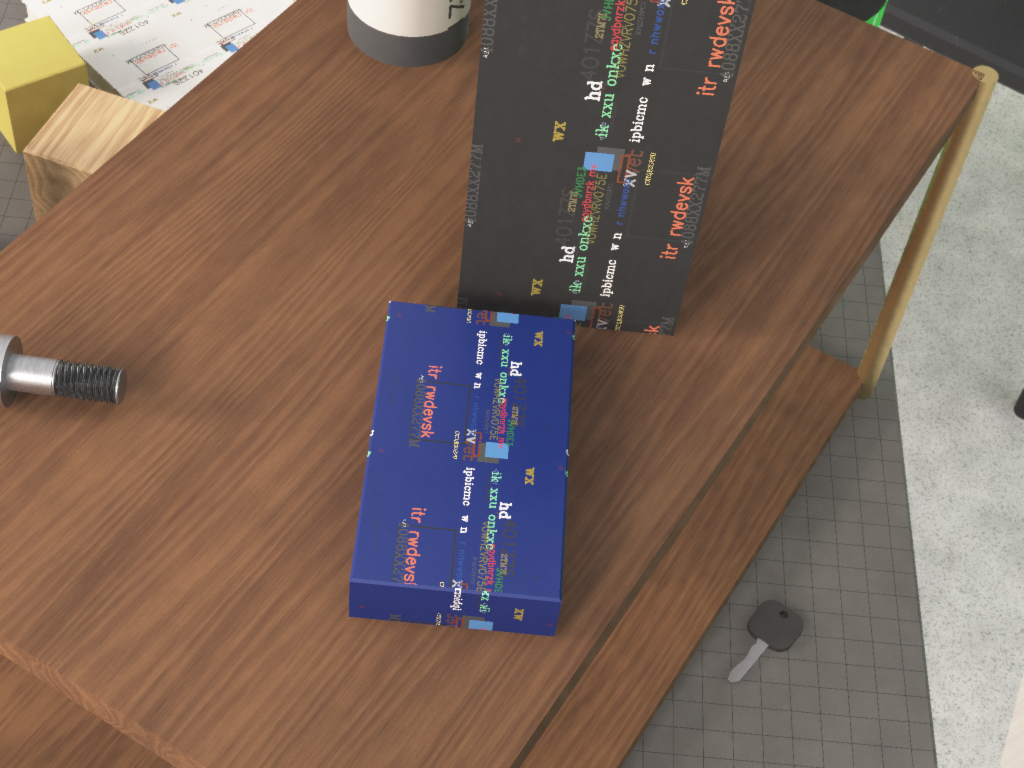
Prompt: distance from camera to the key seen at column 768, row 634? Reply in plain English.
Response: The camera depth at the key seen at column 768, row 634 is 0.75 metres.

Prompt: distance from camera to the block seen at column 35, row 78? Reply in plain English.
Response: The camera depth at the block seen at column 35, row 78 is 0.87 metres.

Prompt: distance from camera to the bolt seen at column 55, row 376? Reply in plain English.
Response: The camera depth at the bolt seen at column 55, row 376 is 0.53 metres.

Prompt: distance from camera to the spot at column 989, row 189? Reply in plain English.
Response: The camera depth at the spot at column 989, row 189 is 2.31 metres.

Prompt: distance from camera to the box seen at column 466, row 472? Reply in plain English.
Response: The camera depth at the box seen at column 466, row 472 is 0.52 metres.

